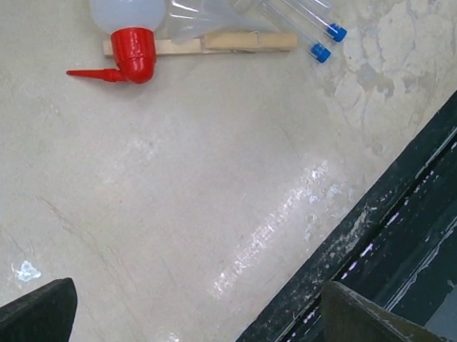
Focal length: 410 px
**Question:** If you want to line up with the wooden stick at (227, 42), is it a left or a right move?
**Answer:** right

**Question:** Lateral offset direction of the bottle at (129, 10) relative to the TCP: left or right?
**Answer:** left

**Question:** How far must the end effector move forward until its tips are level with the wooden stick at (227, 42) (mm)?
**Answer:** approximately 280 mm

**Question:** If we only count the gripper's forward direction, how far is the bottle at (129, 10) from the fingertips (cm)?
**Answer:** approximately 24.2 cm

